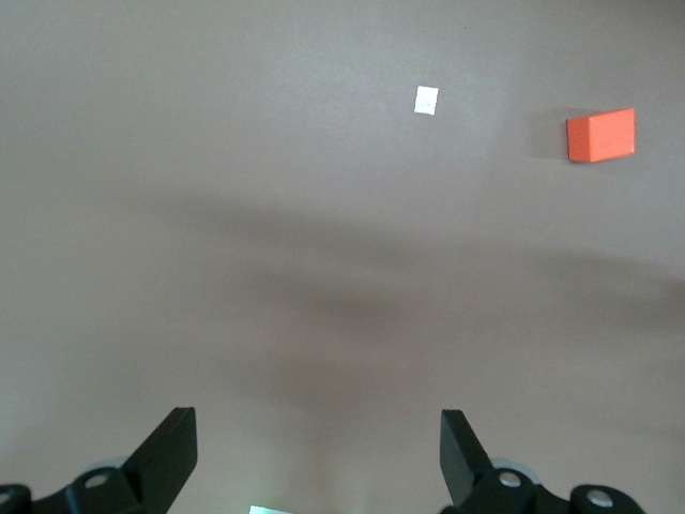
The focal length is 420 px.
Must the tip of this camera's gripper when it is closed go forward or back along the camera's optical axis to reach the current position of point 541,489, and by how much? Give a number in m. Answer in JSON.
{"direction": "back", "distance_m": 0.062}

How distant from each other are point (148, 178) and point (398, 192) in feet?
1.021

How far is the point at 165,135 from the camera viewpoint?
1.633 feet

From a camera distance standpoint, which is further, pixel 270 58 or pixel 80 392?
pixel 80 392

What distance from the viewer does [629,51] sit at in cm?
47.3

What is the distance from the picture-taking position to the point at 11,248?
1.757 feet

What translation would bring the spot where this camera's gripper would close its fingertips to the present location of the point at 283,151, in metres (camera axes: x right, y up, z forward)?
(-0.066, 0.196, 0.339)

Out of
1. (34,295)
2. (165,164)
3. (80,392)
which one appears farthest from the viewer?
(80,392)

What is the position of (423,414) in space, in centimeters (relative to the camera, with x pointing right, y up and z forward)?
(11.3, -22.3, 60.1)

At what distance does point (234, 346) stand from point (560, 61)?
0.540 metres

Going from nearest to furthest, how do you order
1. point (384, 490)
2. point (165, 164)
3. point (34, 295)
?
point (165, 164), point (34, 295), point (384, 490)

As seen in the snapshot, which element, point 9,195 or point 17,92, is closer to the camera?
point 17,92

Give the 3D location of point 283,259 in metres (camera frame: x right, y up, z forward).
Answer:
(-0.081, 0.003, 0.539)

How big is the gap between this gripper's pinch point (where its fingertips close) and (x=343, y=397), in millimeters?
449

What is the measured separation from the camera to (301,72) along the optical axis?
18.87 inches

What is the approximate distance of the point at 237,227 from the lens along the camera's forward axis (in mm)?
528

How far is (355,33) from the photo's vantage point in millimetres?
468

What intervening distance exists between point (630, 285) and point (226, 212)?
1.771 ft

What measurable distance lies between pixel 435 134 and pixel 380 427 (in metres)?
0.415

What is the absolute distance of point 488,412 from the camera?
0.600 meters

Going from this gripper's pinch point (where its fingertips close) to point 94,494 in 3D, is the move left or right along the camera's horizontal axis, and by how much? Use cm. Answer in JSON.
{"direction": "left", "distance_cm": 5.0}

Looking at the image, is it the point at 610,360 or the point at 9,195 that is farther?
the point at 610,360

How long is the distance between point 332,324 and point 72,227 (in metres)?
0.359

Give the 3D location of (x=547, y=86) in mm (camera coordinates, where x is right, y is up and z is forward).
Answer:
(236, 206, 483)

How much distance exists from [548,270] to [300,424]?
40.8cm

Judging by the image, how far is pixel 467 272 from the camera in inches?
21.40

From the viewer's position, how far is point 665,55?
0.474 meters
